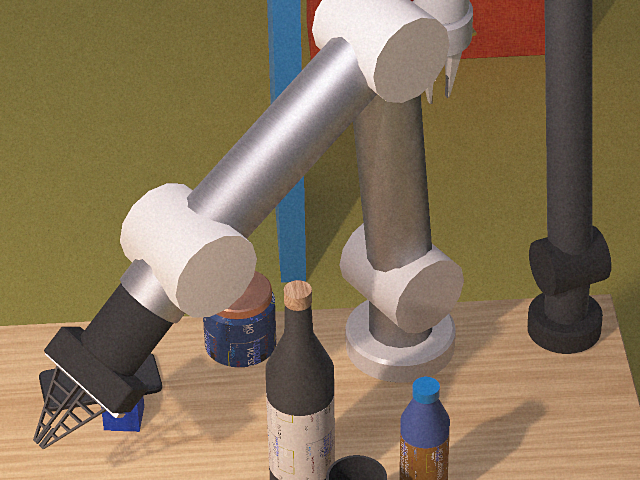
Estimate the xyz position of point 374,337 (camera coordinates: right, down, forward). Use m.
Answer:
(0.067, 0.120, 2.561)

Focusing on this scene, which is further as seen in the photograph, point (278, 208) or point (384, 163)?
point (278, 208)

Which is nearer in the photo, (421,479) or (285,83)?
(421,479)

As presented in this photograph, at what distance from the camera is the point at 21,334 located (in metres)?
2.63

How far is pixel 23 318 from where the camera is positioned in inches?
148.46

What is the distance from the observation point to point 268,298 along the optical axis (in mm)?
2534

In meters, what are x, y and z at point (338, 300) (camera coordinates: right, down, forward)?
(0.034, 0.110, 3.799)

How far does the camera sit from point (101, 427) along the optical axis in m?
2.50

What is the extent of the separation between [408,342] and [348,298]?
4.131ft

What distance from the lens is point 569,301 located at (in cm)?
255.3

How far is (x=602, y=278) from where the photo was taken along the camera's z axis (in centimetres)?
254.1

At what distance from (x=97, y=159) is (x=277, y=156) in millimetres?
1947

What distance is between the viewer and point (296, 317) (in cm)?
223.4

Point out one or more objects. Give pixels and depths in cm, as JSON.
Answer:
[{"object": "bottle", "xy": [300, 395], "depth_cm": 227.5}]

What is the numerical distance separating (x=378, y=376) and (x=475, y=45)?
192.1cm

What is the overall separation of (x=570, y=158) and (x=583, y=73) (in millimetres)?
110

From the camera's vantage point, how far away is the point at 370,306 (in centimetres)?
254.3
